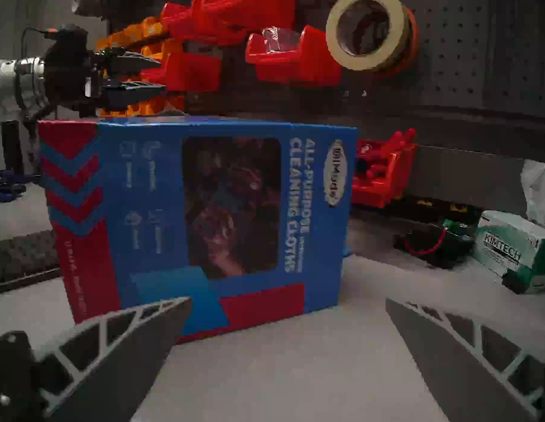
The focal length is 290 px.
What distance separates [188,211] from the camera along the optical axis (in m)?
0.210

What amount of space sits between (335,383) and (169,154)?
20.3cm

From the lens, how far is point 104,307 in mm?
206

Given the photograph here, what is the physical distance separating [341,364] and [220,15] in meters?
0.541

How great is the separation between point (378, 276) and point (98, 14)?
44.12 inches

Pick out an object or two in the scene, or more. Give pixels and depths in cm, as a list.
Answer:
- box [202,219]: 21.6 cm

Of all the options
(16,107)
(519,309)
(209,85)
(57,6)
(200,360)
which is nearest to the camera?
(200,360)

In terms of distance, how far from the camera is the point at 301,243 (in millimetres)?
259

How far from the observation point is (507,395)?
0.049 meters

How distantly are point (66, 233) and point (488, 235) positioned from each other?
1.612 ft

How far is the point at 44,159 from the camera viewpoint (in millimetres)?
169

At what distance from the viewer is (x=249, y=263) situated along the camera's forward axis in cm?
24.4

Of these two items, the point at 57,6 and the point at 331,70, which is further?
the point at 57,6

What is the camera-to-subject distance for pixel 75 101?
1.269 feet

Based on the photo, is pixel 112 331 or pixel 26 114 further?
pixel 26 114

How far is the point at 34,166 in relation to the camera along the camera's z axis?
2.961 ft

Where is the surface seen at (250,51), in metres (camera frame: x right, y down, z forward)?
(-0.036, -0.249, 0.448)

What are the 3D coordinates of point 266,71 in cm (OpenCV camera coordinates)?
(-1.1, -21.9, 45.0)
